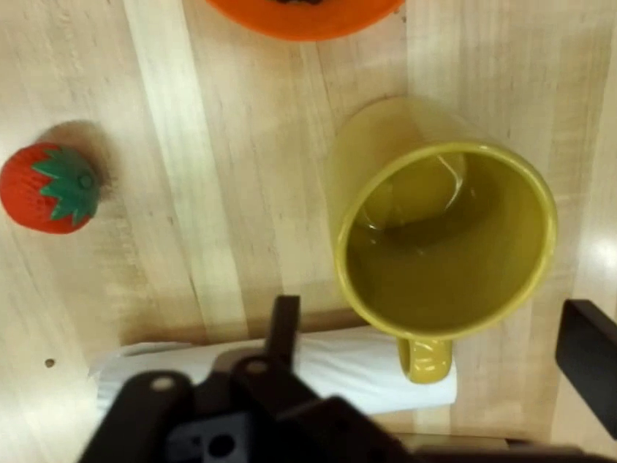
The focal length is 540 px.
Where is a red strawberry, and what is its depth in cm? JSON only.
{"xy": [31, 191], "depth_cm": 25.0}
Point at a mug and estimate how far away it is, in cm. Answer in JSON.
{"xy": [451, 284], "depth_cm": 26.3}
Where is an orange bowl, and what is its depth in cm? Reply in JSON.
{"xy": [306, 22], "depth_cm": 23.9}
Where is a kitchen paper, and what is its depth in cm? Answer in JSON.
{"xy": [350, 373], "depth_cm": 32.2}
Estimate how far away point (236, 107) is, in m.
0.28
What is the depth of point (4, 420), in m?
0.37
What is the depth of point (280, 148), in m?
0.30
